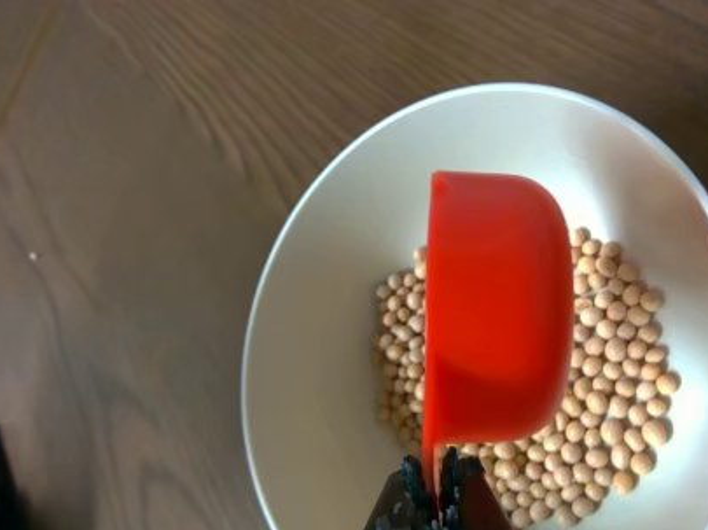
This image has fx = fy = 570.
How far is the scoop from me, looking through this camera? That's 10.0 cm.
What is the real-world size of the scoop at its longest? close to 5.2 cm
